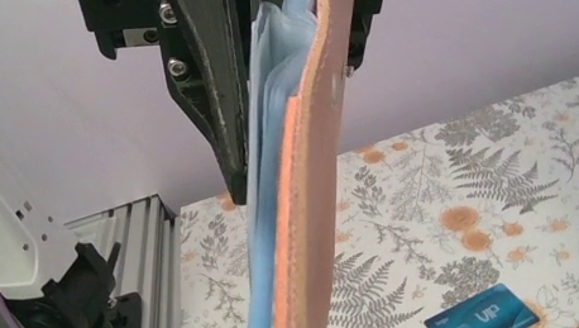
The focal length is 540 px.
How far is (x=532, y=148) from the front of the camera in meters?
0.669

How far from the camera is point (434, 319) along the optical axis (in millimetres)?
501

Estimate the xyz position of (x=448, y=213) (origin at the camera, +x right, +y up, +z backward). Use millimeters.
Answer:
(178, -56, -615)

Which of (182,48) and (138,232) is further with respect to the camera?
(138,232)

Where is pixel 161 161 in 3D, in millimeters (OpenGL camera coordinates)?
(-189, 3, -792)

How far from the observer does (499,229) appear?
57.5 centimetres

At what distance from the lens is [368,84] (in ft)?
2.550

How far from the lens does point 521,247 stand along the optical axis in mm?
544

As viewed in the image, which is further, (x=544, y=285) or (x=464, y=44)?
(x=464, y=44)

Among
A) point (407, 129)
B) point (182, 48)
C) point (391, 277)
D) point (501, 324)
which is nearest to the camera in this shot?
point (182, 48)

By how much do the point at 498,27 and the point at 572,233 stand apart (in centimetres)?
34.2

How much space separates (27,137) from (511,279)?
2.072 ft

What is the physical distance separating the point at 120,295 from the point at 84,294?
0.188 meters

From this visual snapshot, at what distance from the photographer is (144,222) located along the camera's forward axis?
773 mm

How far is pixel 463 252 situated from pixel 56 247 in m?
0.393

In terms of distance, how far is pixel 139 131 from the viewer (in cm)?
76.3

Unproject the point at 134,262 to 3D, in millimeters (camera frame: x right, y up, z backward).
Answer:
(-201, -128, -694)

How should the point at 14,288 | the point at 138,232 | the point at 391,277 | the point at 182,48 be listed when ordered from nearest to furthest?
the point at 182,48, the point at 14,288, the point at 391,277, the point at 138,232

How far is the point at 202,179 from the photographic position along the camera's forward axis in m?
0.818

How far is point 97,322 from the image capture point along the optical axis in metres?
0.498

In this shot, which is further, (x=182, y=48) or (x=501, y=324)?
(x=501, y=324)

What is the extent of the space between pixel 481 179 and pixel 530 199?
6.6cm

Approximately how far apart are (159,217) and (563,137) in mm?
549
